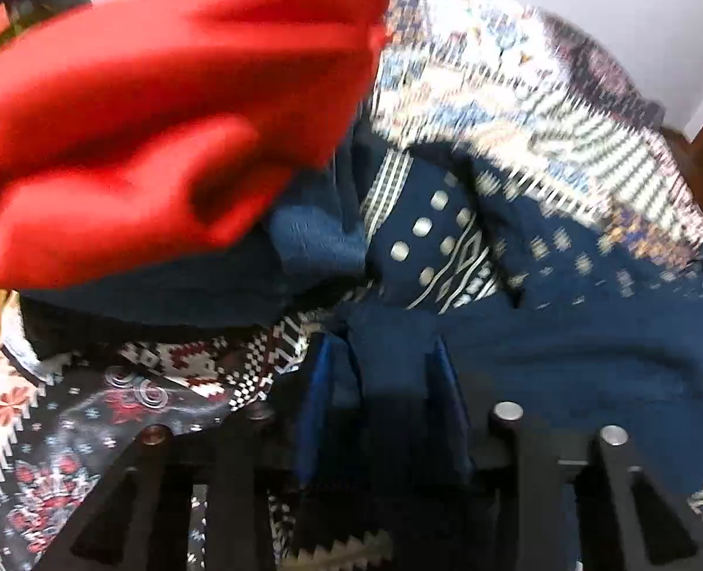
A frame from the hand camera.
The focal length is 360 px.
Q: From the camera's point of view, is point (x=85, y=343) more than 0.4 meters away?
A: No
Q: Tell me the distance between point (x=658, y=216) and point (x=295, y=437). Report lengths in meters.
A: It's about 0.452 meters.
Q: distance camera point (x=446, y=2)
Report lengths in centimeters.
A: Roughly 35.4 centimeters.
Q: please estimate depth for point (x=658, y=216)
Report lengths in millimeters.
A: Estimated at 301 millimeters.
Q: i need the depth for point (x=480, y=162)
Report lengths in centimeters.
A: Point (x=480, y=162) sits about 16.8 centimeters away.
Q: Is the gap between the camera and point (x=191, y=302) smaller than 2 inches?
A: No
